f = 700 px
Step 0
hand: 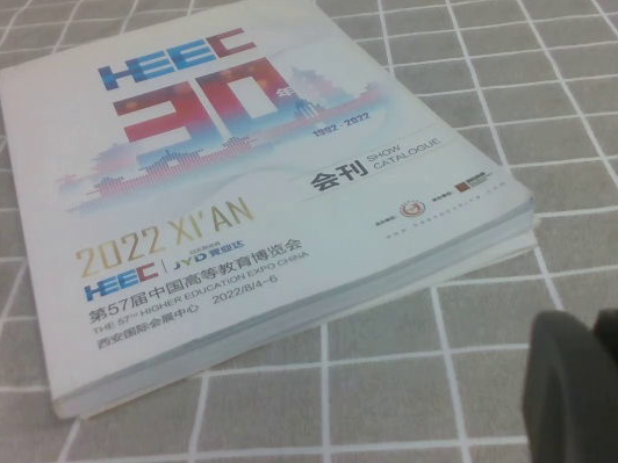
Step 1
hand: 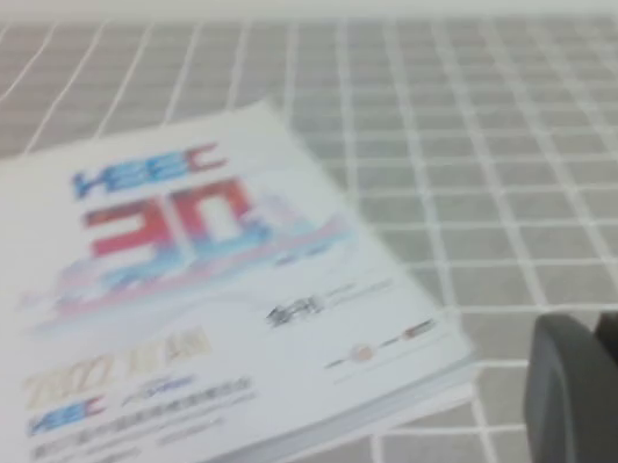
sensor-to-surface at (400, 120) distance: 53.3 cm
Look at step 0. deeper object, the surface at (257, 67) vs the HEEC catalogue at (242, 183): the surface at (257, 67)
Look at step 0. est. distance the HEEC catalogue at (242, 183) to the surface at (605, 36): 24.6 cm
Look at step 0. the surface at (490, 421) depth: 25.1 cm
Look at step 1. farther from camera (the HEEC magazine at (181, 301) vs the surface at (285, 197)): the surface at (285, 197)
